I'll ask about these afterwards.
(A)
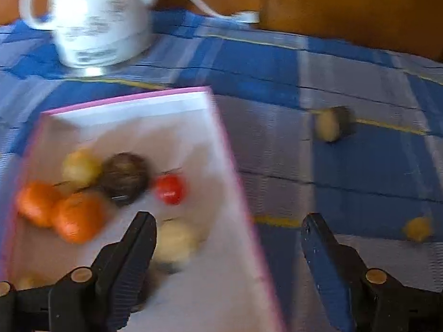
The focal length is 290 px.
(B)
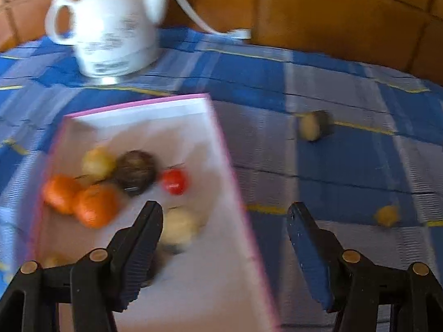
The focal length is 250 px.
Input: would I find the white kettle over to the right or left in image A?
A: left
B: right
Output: A
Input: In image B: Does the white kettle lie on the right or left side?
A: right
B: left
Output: B
